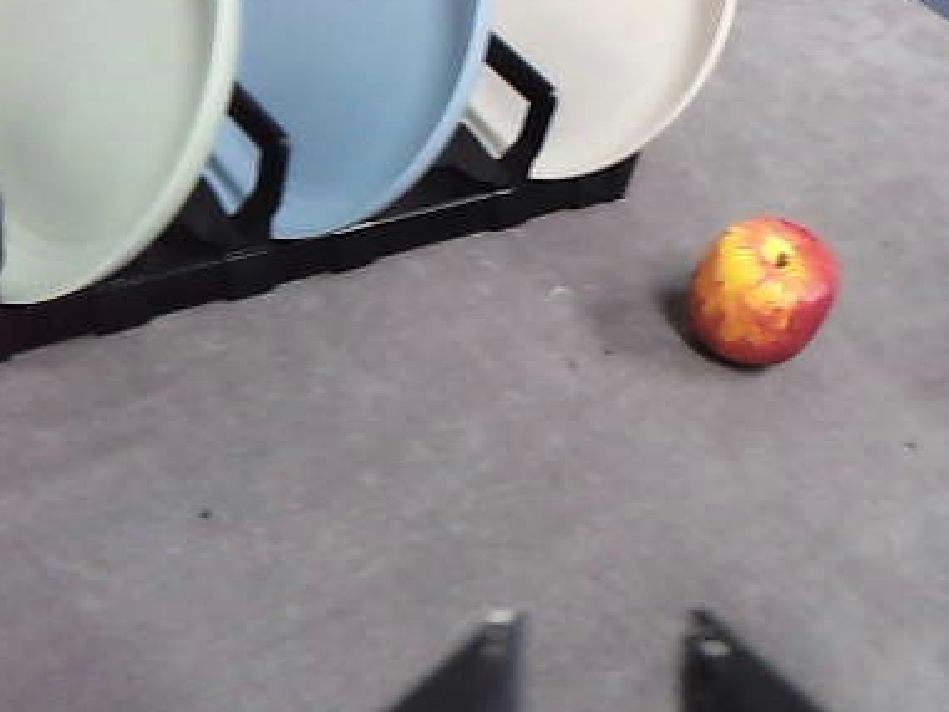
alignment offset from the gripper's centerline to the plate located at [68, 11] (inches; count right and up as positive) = -8.6, 2.6
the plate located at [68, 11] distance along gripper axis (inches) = 15.0
